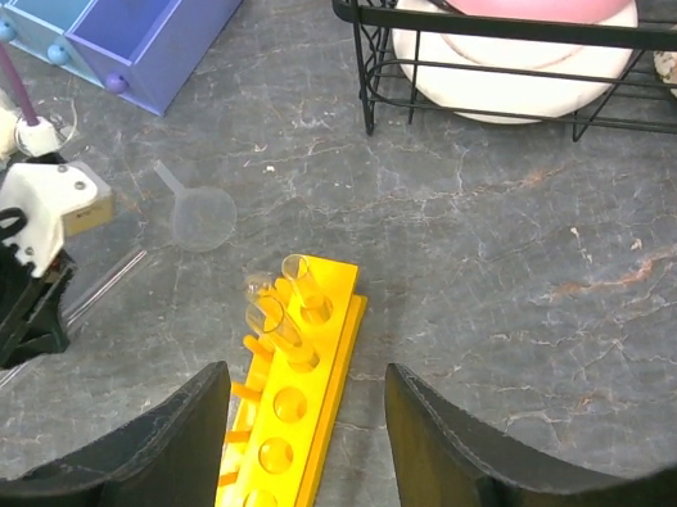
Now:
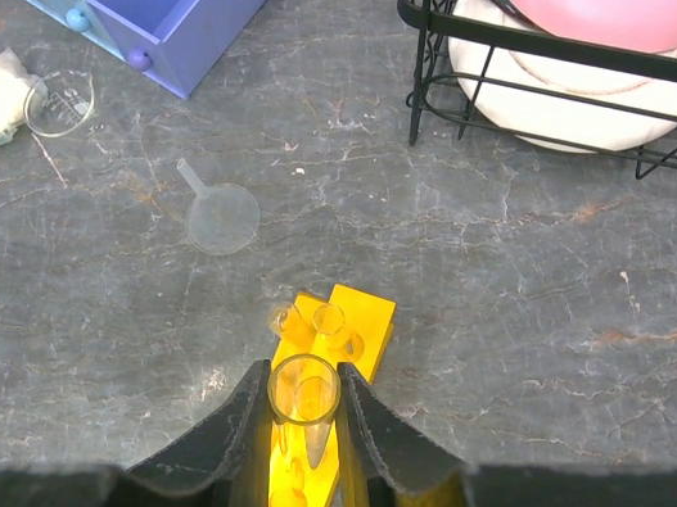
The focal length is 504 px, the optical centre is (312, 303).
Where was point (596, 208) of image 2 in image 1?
[543, 174]
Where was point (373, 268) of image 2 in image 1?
[344, 249]
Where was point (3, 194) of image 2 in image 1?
hidden
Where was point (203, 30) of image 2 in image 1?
[171, 51]
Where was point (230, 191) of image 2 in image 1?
[208, 193]
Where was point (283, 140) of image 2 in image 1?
[252, 143]
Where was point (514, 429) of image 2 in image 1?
[487, 381]
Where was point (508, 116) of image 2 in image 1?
[449, 96]
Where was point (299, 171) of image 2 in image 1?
[270, 169]
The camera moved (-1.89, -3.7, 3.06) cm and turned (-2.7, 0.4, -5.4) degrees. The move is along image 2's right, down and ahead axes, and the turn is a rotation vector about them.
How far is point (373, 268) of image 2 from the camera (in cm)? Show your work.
Same point in image 1: (344, 249)
Lens distortion: small
Without the rotation = (344, 249) rotated by (2.7, -0.4, 5.4) degrees = (347, 228)
Disparity in y = 228 - 268 = -40 px
Pixels from centre = 228 - 303 = -75 px
Depth = (focal length · move down - pixels from centre · move ahead) / disparity = (504 · (-3.7) - (-75) · 3.06) / (-40) = (-1864.8 - (-229.5)) / (-40) = -1635.3 / (-40) = 40.9 cm
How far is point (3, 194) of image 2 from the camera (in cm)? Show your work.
Same point in image 1: hidden, so can't triangulate
Estimated depth ≈ 45.1 cm
